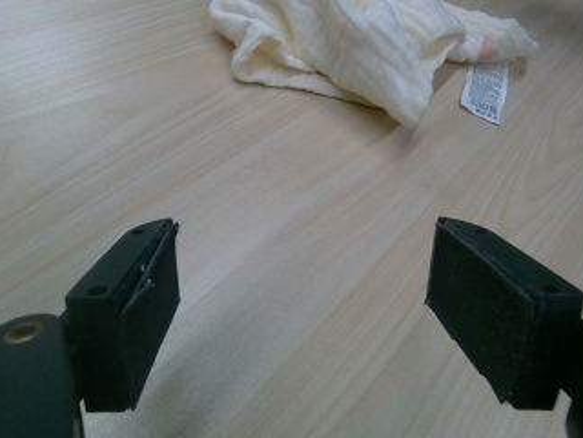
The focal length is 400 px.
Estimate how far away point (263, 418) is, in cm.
13.1
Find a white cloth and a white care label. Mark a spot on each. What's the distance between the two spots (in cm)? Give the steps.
White cloth: pixel (357, 50), depth ~ 20.9 cm
White care label: pixel (483, 93), depth ~ 26.6 cm
Difference in the image plane ~ 9.9 cm
Depth difference = 26.6 - 20.9 = 5.7 cm
Straight-line distance = sqrt(difference in the image plane**2 + depth difference**2) = sqrt(9.9**2 + 5.7**2) = 11.4 cm
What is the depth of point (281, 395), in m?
0.136
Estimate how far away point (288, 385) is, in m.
0.138
